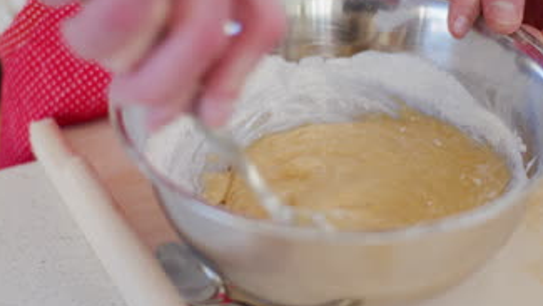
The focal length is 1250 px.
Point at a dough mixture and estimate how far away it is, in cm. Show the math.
Location: (368, 173)
Edges: (204, 179), (508, 169)
Span in the image = sqrt((508 - 204)^2 + (179 - 169)^2) = 304 px
Actual span: about 18.1 cm
Distance from the camera = focal length * actual span / span in the image = 1250 * 18.1 / 304 = 74.4 cm
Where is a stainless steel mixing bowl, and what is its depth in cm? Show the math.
Location: (400, 249)
Edges: (223, 270), (537, 42)
Span in the image = sqrt((537 - 223)^2 + (270 - 42)^2) = 388 px
Actual span: about 20.1 cm
Distance from the camera = focal length * actual span / span in the image = 1250 * 20.1 / 388 = 64.8 cm
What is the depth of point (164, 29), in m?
0.566
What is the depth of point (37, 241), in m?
0.736
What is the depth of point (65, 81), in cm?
82.8
